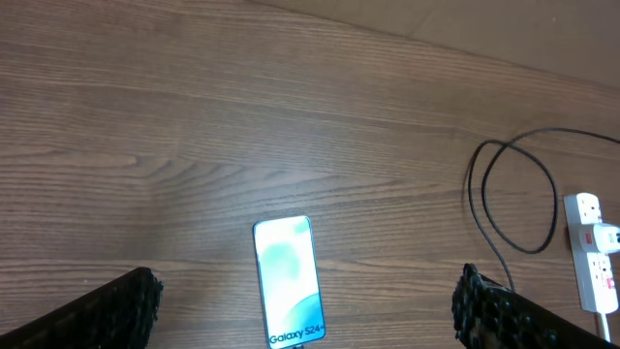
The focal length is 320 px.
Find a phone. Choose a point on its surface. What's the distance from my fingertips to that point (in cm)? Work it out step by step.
Where the fingertips would meet: pixel (307, 286), depth: about 9.5 cm
Phone: pixel (283, 236), depth: about 41.3 cm
Ahead = object depth - fingertip depth = 41.3 - 9.5 = 31.8 cm
Right of the fingertips: about -3.5 cm
Down from the fingertips: about 4.6 cm
Straight-line distance = sqrt(ahead^2 + right^2 + down^2) = sqrt(31.8^2 + (-3.5)^2 + 4.6^2) = 32.3 cm
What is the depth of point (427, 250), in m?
0.483
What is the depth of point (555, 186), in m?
0.593
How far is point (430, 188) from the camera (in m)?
0.507
